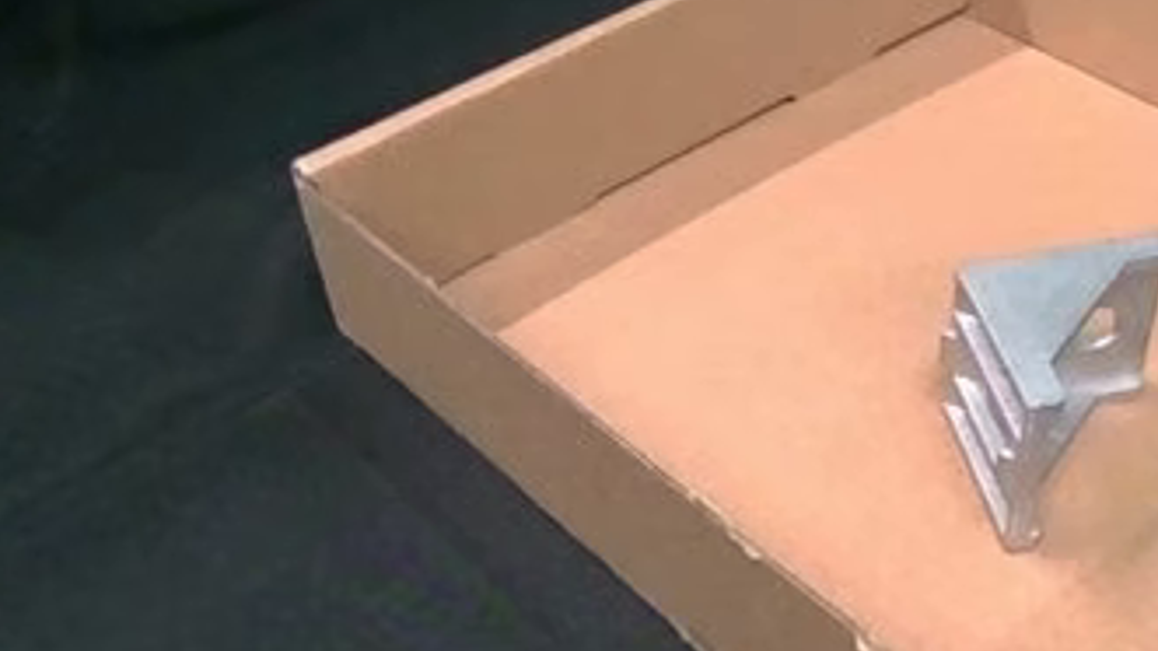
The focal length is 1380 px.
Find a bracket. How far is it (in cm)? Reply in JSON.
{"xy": [1051, 330], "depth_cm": 23.4}
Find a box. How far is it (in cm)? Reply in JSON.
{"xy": [655, 257], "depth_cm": 30.8}
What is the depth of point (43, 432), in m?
0.27
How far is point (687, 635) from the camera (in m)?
0.23
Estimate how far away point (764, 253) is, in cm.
30.9
